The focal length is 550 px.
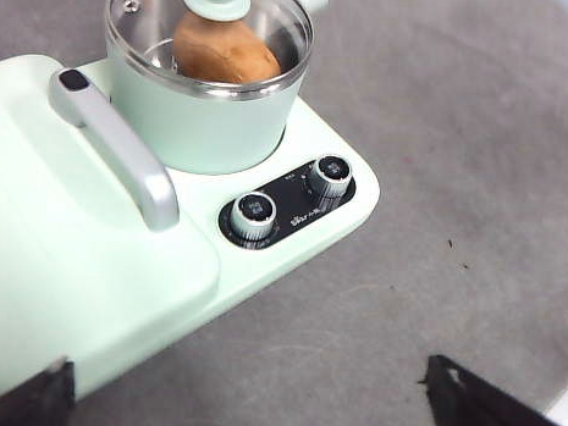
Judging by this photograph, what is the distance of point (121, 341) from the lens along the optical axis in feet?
1.054

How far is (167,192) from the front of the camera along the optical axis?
351mm

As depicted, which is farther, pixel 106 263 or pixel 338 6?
pixel 338 6

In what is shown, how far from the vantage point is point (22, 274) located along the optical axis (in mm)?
327

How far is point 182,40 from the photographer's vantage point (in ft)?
1.408

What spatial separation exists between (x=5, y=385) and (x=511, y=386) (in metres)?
0.384

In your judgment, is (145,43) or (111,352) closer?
(111,352)

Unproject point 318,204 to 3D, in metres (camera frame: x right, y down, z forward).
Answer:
(0.028, -0.007, 0.455)

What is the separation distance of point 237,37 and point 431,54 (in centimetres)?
37.8

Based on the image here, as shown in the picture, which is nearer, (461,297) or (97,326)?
(97,326)

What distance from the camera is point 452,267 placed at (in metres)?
0.526

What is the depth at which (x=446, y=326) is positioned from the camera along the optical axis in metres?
0.486

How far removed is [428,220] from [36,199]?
1.190 ft

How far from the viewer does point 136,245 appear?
13.99 inches

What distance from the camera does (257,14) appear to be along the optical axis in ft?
1.454

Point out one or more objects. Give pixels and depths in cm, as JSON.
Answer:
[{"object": "orange-brown potato", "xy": [224, 49], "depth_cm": 42.2}]

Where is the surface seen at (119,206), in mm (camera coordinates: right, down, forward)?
(-111, -4, 370)

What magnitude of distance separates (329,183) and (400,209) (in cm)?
13.3
